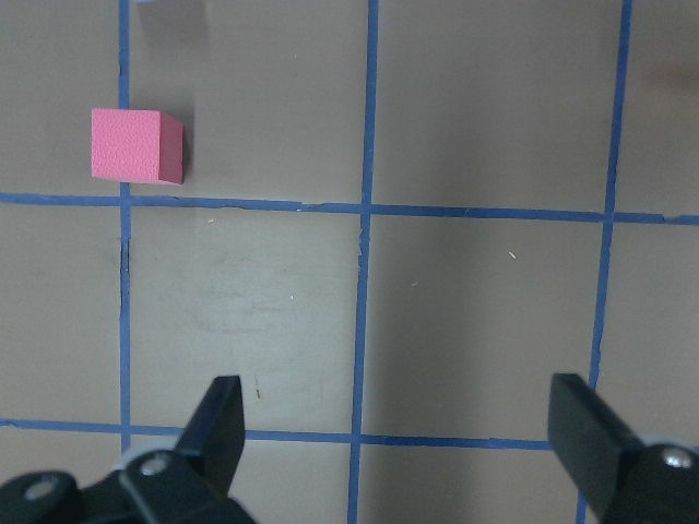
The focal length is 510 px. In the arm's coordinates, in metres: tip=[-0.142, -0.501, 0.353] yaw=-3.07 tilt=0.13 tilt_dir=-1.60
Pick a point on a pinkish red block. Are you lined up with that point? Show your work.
Pinkish red block: pixel (133, 143)
Where the gripper would land: (374, 272)
Error right in the image ≈ -0.208 m
Error up in the image ≈ 0.122 m
Image right, in the arm's axes = (cos(yaw), sin(yaw)) = (cos(-3.07), sin(-3.07)) = (-0.997, -0.072)
Image up, in the arm's axes = (-sin(yaw), cos(yaw)) = (0.072, -0.997)
Move = error right · image right + error up · image up = -0.208 · (-0.997, -0.072) + 0.122 · (0.072, -0.997) = (0.216, -0.107) m
New position = tip + move = (-0.142, -0.501) + (0.216, -0.107) = (0.074, -0.608) m
Distance to move = √(0.216² + (-0.107)²) = 0.241 m
Lined up (within 0.02 m)? 0.241 ≥ 0.02, so no
